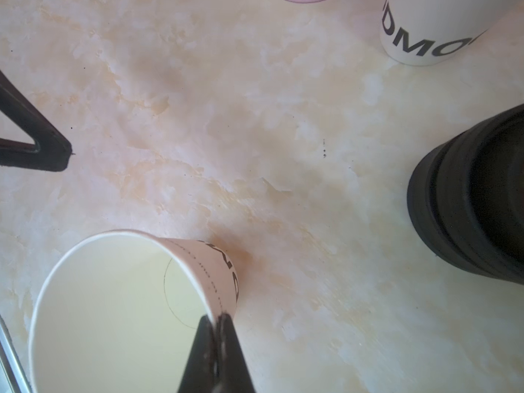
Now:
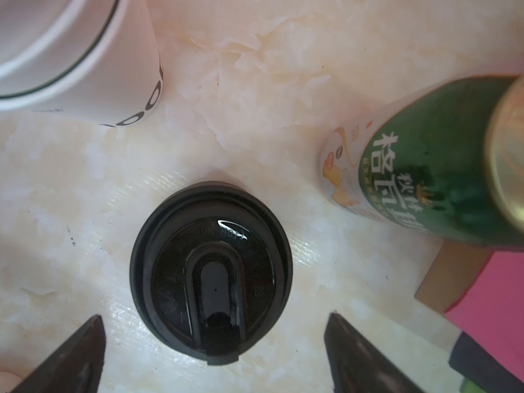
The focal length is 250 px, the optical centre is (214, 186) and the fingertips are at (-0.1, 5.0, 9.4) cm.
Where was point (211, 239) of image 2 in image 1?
out of view
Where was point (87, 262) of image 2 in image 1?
[332, 176]
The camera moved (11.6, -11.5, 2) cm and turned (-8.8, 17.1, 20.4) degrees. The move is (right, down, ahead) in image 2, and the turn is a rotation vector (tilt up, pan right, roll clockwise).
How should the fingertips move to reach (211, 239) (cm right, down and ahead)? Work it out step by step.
Same point in image 1: out of view, so can't triangulate
Depth by eye: about 12.8 cm
Right of the camera = (x - centre x) * depth / focal length = (211 - 214) * 12.8 / 250 = -0.2 cm
Down from the camera = (y - centre y) * depth / focal length = (239 - 186) * 12.8 / 250 = 2.7 cm
From the fingertips = (right, down, depth) - fingertips = (-0.2, 2.7, 12.8) - (-0.1, 5.0, 9.4) = (-0.1, -2.3, 3.4) cm
Between the fingers? no
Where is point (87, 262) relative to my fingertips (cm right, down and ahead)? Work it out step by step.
Same point in image 1: (332, 176)
Lens distortion: small
With the camera's turn undone = (332, 176) rotated by (8.8, -17.1, -20.4) degrees = (237, 114)
Shift in x = 237 - 87 = 150 px
Pixels from centre = 237 - 214 = 23 px
Depth = (focal length * move right - pixels from centre * move ahead) / shift = (250 * 11.6 - 23 * 2) / 150 = (2900 - 46) / 150 = 2854 / 150 = 19.0 cm
Right of the camera: about -9.6 cm
Down from the camera: about 5.5 cm
From the fingertips = (right, down, depth) - fingertips = (-9.6, 5.5, 19.0) - (-0.1, 5.0, 9.4) = (-9.5, 0.5, 9.6) cm
Between the fingers? no
